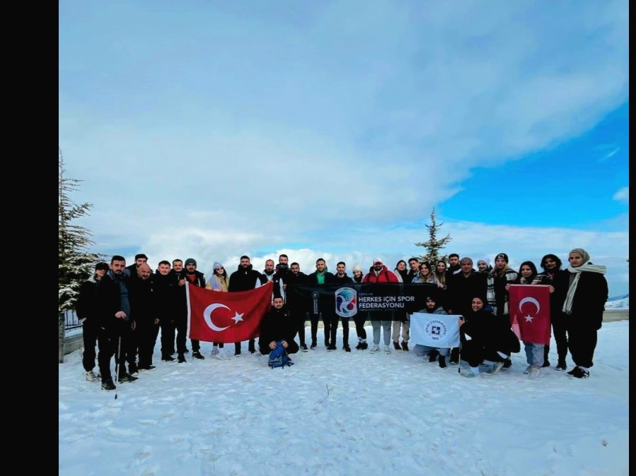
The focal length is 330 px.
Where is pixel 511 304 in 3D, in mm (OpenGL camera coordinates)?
(3891, -1333, -6364)

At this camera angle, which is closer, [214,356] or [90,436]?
[90,436]

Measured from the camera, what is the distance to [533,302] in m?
6.12

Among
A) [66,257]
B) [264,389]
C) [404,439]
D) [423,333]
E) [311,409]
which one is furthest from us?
[66,257]

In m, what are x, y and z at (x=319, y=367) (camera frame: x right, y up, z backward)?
(0.04, -2.64, -6.74)

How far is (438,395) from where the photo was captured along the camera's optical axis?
16.5ft

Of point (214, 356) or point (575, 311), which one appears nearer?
point (575, 311)

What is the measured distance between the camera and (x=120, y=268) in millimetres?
5990

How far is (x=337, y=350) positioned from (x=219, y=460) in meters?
5.10

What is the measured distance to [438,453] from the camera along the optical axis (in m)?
3.47

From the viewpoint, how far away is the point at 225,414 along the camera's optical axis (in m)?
4.61

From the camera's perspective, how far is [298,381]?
5.91m

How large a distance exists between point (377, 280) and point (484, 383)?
11.3 feet

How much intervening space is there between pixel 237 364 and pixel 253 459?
379cm

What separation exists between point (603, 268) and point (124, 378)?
871 cm

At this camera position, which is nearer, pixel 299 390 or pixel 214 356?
pixel 299 390

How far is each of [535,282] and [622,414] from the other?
2666 mm

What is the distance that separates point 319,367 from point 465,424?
325 cm

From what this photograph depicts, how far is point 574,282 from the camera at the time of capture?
226 inches

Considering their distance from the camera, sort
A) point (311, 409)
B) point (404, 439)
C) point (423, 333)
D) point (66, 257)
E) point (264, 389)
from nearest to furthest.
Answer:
point (404, 439), point (311, 409), point (264, 389), point (423, 333), point (66, 257)

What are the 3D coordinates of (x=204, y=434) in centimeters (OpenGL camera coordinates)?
(-134, -235, -406)

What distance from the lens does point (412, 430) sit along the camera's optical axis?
396 cm

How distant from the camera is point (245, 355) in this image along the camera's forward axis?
25.9ft
